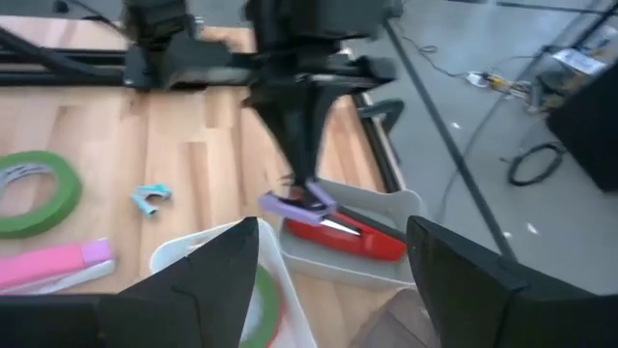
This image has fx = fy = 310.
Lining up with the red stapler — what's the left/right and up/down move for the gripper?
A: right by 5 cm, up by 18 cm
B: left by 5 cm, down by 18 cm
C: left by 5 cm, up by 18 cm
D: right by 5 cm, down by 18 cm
D
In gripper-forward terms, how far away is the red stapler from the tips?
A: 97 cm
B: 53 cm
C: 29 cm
C
